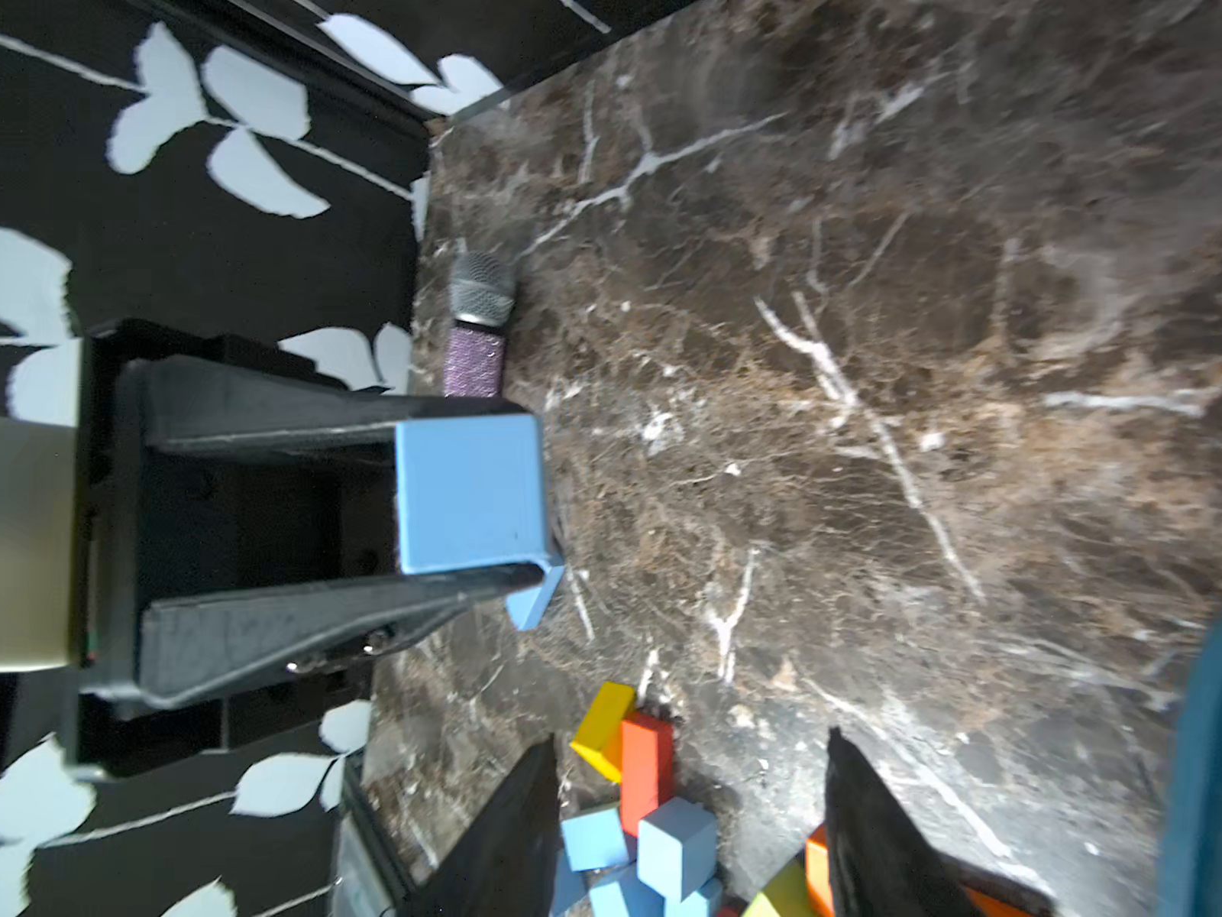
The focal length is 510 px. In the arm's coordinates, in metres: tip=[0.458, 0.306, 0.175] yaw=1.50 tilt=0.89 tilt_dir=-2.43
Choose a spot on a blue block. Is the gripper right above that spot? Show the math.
Blue block: pixel (676, 829)
Going straight down, the gripper lands at: (935, 643)
Offset right in the image: about -0.124 m
Offset up in the image: about -0.100 m
Image right, in the arm's axes = (cos(yaw), sin(yaw)) = (cos(1.50), sin(1.50)) = (0.071, 0.997)
Image up, in the arm's axes = (-sin(yaw), cos(yaw)) = (-0.997, 0.071)
Move = offset right * image right + offset up * image up = -0.124 * (0.071, 0.997) + (-0.100) * (-0.997, 0.071) = (0.091, -0.131) m
Target = tip + move = (0.458, 0.306) + (0.091, -0.131) = (0.549, 0.175) m
Length of the move = sqrt(0.091^2 + (-0.131)^2) = 0.160 m
Lined up (within 0.02 m)? 0.160 >= 0.02, so no
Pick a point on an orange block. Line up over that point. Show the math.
Orange block: pixel (645, 733)
Going straight down, the gripper lands at: (935, 643)
Offset right in the image: about -0.154 m
Offset up in the image: about -0.064 m
Image right, in the arm's axes = (cos(yaw), sin(yaw)) = (cos(1.50), sin(1.50)) = (0.071, 0.997)
Image up, in the arm's axes = (-sin(yaw), cos(yaw)) = (-0.997, 0.071)
Move = offset right * image right + offset up * image up = -0.154 * (0.071, 0.997) + (-0.064) * (-0.997, 0.071) = (0.053, -0.158) m
Target = tip + move = (0.458, 0.306) + (0.053, -0.158) = (0.511, 0.148) m
Length of the move = sqrt(0.053^2 + (-0.158)^2) = 0.167 m
Lined up before moving (within 0.02 m)? 0.167 >= 0.02, so no
